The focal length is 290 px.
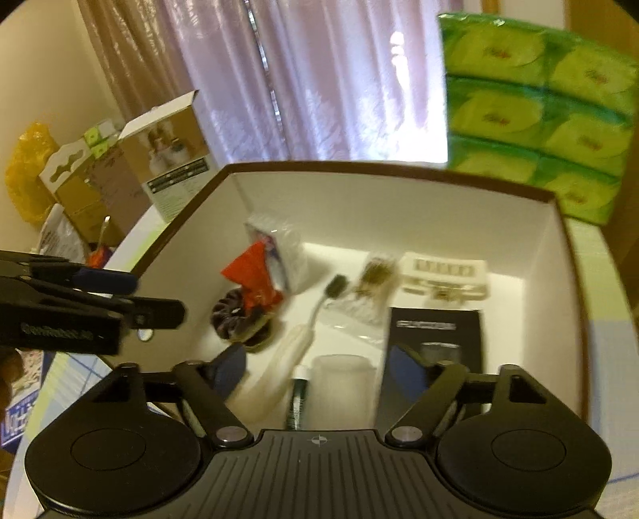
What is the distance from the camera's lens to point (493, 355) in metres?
0.232

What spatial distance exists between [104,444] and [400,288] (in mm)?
288

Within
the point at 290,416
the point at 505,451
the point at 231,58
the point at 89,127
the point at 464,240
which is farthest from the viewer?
the point at 89,127

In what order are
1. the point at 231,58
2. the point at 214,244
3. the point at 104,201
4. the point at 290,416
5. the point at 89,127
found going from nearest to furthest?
1. the point at 290,416
2. the point at 214,244
3. the point at 104,201
4. the point at 231,58
5. the point at 89,127

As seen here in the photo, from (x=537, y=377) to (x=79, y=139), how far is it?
1.745 m

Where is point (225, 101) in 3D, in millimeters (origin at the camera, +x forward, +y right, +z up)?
(1224, -452, 851)

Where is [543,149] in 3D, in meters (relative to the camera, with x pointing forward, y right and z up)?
(0.270, 0.281, 0.160)

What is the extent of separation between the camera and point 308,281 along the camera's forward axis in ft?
1.098

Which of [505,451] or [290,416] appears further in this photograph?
[290,416]

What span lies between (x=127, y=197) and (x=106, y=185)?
0.130 m

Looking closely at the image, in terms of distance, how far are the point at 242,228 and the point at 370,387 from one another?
24.4 centimetres

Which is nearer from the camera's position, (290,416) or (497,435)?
(497,435)

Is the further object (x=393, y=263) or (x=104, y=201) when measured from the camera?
(x=104, y=201)

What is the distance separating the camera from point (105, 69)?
1.074m

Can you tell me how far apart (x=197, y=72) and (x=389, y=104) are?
91.9 cm

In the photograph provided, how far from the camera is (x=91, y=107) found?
119.6 centimetres

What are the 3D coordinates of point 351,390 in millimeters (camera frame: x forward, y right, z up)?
(243, 28, -98)

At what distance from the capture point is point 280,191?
1.045 ft

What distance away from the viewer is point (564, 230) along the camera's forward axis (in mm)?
167

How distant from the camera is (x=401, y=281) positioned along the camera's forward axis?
0.285 meters

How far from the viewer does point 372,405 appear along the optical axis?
0.230 metres

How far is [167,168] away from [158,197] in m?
0.059

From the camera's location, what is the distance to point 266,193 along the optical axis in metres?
0.330
